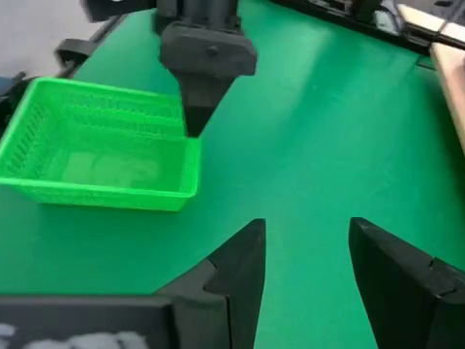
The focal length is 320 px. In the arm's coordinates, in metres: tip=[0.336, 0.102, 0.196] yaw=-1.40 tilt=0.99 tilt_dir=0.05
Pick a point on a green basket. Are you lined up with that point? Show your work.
Green basket: pixel (95, 149)
Going straight down, the gripper lands at: (245, 332)
Error right in the picture ≈ -0.171 m
Error up in the picture ≈ 0.164 m
Picture right, in the arm's axes = (cos(yaw), sin(yaw)) = (cos(-1.40), sin(-1.40)) = (0.170, -0.985)
Picture up, in the arm's axes = (-sin(yaw), cos(yaw)) = (0.985, 0.170)
Move = error right × picture right + error up × picture up = -0.171 × (0.170, -0.985) + 0.164 × (0.985, 0.170) = (0.132, 0.196) m
Goal = tip + move = (0.336, 0.102) + (0.132, 0.196) = (0.468, 0.298) m
Distance to move = √(0.132² + 0.196²) = 0.236 m
Lined up (within 0.02 m)? 0.236 ≥ 0.02, so no
